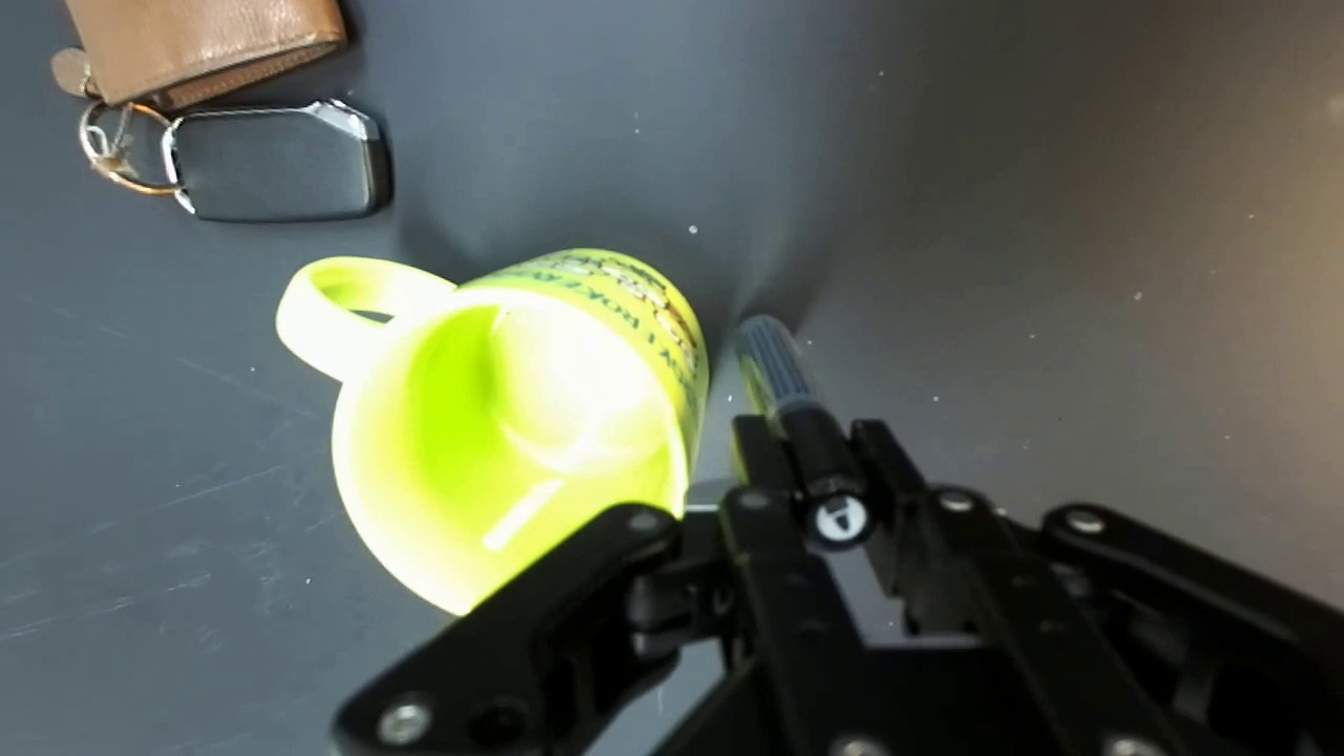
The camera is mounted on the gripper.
Operator: To bring the dark key fob to the middle of the view, should the viewport pan right or left?
Robot: left
Operator: If the photo is rotated 180 degrees, on which side of the dark key fob does the mug appear, left or right?
Robot: left
Operator: Is pulling the mug to the left in the photo a way to move it away from the brown wallet?
Robot: no
Operator: In a coordinate system for this image where y increases upward, would the brown wallet get a lower y value than the mug?
Robot: no
Operator: Someone facing the camera is told to glance toward the brown wallet. With 12 o'clock straight ahead, should they glance nearer 9 o'clock or 3 o'clock?
Robot: 3 o'clock
